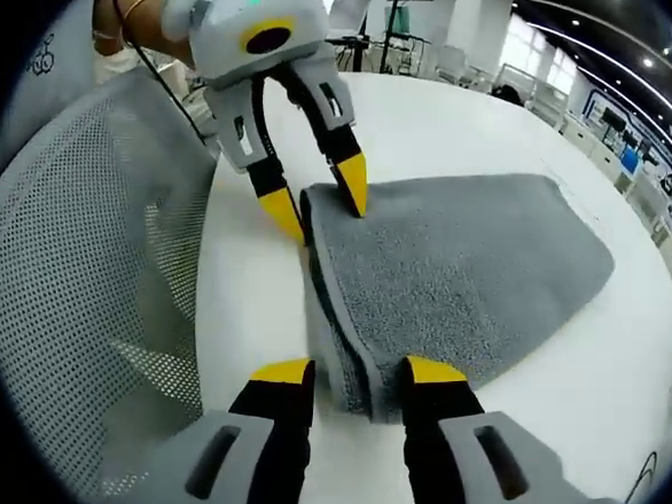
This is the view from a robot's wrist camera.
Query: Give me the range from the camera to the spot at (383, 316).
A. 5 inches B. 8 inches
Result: A
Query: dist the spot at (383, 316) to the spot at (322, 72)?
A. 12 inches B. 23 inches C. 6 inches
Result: C
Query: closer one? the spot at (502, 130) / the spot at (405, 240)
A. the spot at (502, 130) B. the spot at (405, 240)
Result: B
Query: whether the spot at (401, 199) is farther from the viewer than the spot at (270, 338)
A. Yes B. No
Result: A
